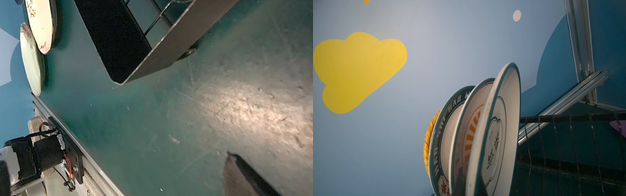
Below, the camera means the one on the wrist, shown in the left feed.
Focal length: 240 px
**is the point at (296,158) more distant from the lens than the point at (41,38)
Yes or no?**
No

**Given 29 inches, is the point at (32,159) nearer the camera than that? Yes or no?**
Yes

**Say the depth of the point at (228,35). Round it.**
7 inches

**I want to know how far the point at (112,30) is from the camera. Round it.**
8 inches

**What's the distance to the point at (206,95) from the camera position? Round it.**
8 inches

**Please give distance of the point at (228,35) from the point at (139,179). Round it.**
9 inches

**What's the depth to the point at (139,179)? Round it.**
13 inches

